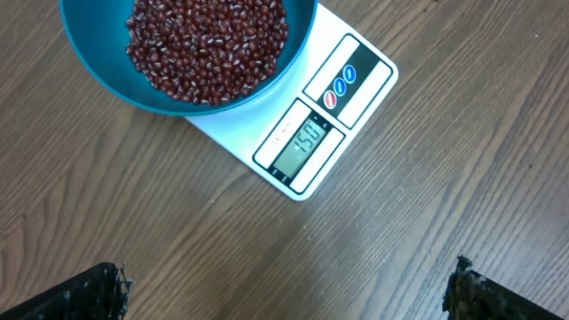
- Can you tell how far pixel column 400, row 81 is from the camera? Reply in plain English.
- The depth is 32.0 cm.
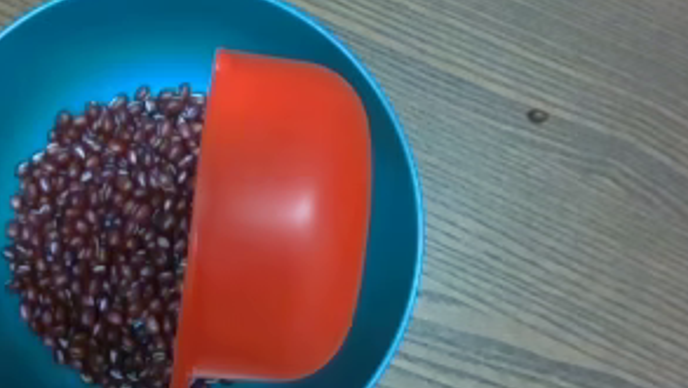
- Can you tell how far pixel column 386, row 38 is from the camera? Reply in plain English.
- The depth is 36.9 cm.
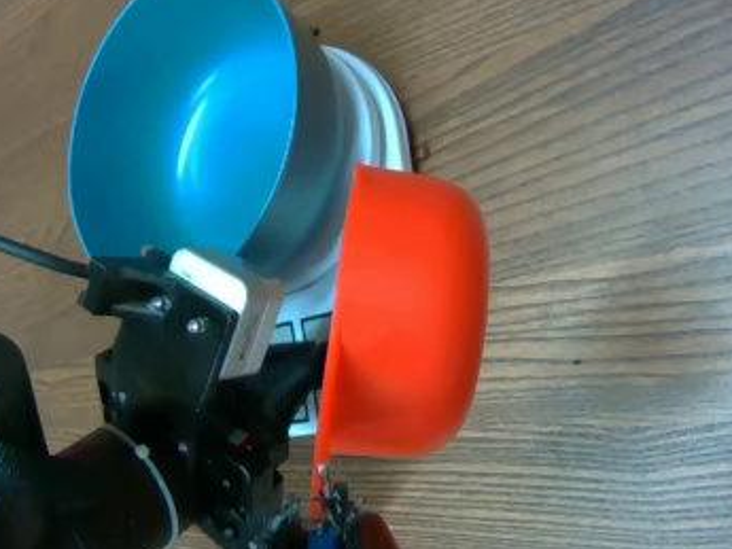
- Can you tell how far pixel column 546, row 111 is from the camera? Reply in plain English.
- The depth is 33.7 cm.
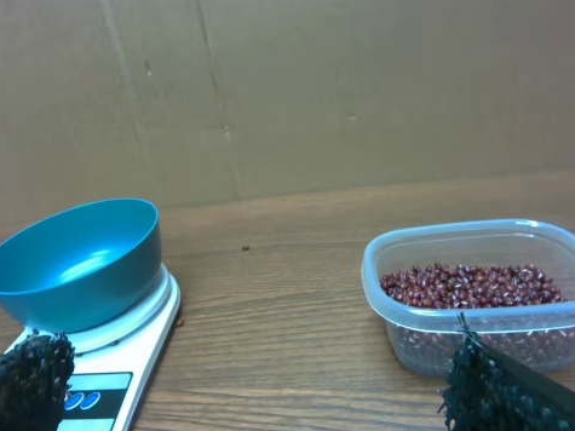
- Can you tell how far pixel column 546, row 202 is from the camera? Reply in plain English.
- The depth is 49.7 cm.
